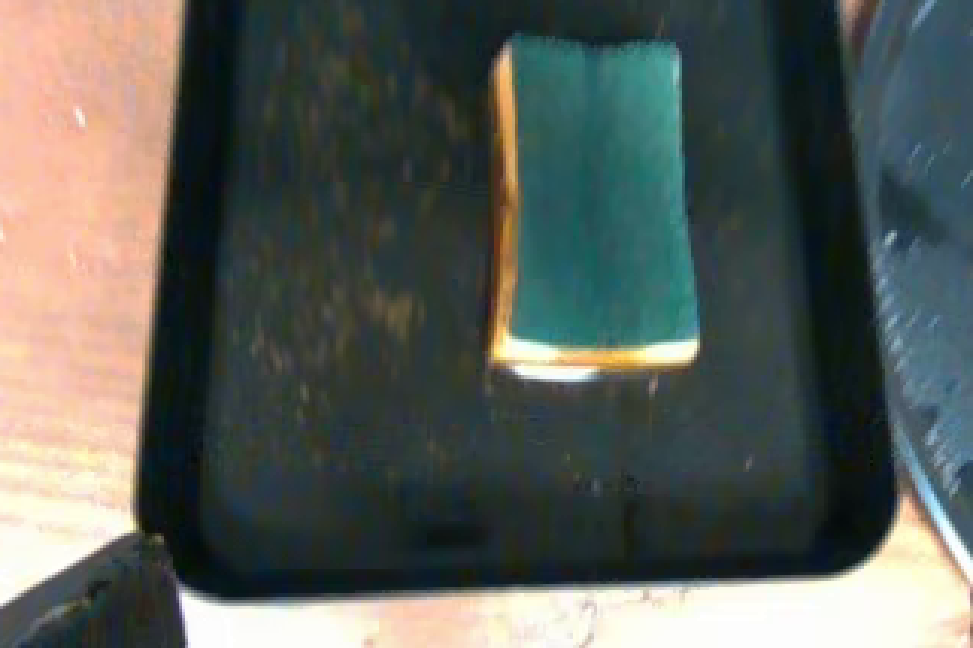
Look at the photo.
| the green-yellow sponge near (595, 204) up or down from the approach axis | down |
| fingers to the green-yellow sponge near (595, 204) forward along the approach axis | 17.7 cm |
